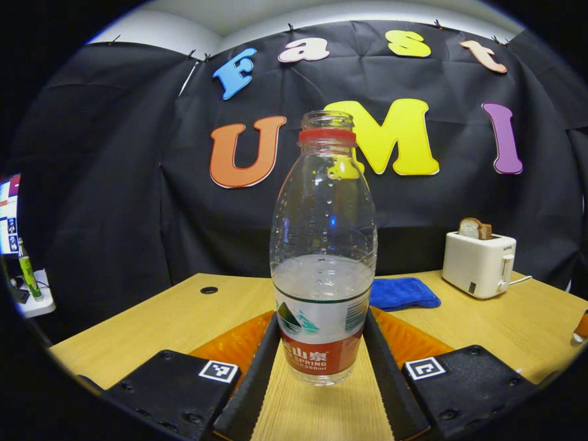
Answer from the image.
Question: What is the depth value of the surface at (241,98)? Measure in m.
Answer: 0.686 m

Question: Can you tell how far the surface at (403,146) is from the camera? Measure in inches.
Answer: 19.8 in

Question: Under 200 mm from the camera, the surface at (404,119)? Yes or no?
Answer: no

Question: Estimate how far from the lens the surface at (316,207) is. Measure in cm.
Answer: 9.3 cm

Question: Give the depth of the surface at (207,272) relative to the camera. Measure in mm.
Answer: 706 mm

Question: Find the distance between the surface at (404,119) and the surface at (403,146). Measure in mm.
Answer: 107 mm

